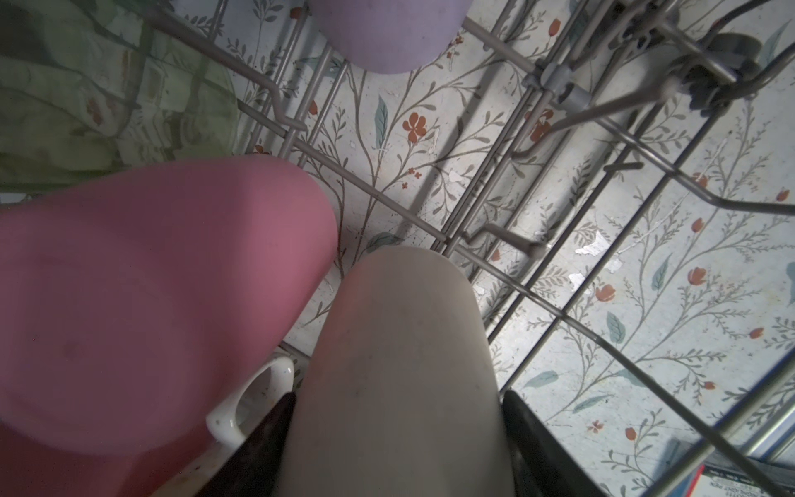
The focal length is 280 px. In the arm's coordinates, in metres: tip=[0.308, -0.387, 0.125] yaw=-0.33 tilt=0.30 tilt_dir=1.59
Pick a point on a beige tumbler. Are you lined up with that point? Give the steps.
Beige tumbler: at (398, 428)
Going straight down, the gripper lands at: (411, 294)
Offset right in the image ≈ 0.003 m
Offset up in the image ≈ 0.018 m (measured parallel to the ground, though from here the point appears below the landing spot)
Image right, in the arm's axes = (cos(yaw), sin(yaw)) = (cos(-0.33), sin(-0.33)) = (0.946, -0.324)
Image up, in the arm's axes = (-sin(yaw), cos(yaw)) = (0.324, 0.946)
Move = offset right × image right + offset up × image up = 0.003 × (0.946, -0.324) + 0.018 × (0.324, 0.946) = (0.009, 0.016) m
Target = tip + move = (0.308, -0.387) + (0.009, 0.016) = (0.317, -0.371) m
Distance to move = √(0.009² + 0.016²) = 0.018 m
Lined up (within 0.02 m)? 0.018 < 0.02, so yes
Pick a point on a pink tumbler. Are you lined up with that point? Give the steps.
Pink tumbler: at (164, 266)
Going straight down, the gripper lands at: (411, 294)
Offset right in the image ≈ -0.044 m
Offset up in the image ≈ 0.055 m
Image right, in the arm's axes = (cos(yaw), sin(yaw)) = (cos(-0.33), sin(-0.33)) = (0.946, -0.324)
Image up, in the arm's axes = (-sin(yaw), cos(yaw)) = (0.324, 0.946)
Move = offset right × image right + offset up × image up = -0.044 × (0.946, -0.324) + 0.055 × (0.324, 0.946) = (-0.024, 0.066) m
Target = tip + move = (0.308, -0.387) + (-0.024, 0.066) = (0.284, -0.321) m
Distance to move = √((-0.024)² + 0.066²) = 0.070 m
Lined up (within 0.02 m)? 0.070 ≥ 0.02, so no
